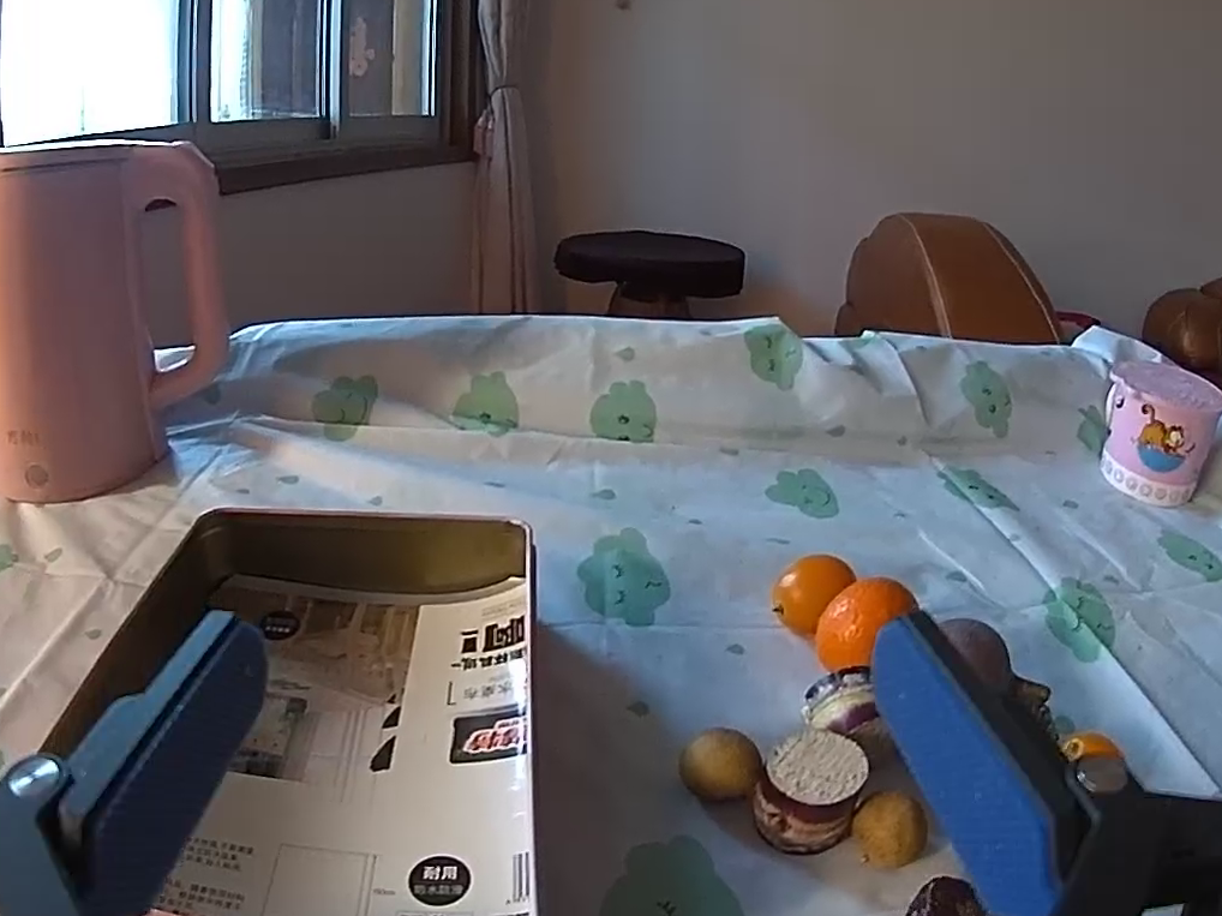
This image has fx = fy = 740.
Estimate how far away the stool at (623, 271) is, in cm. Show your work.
Real size ≈ 56.8 cm
Edge pixels: (556, 267), (743, 280)
Apparent size = sqrt((743 - 556)^2 + (280 - 267)^2) = 187 px
Depth = focal length * real size / apparent size = 740 * 56.8 / 187 = 224.8 cm
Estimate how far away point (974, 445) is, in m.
0.484
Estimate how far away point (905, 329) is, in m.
1.503
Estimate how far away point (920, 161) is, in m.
2.237
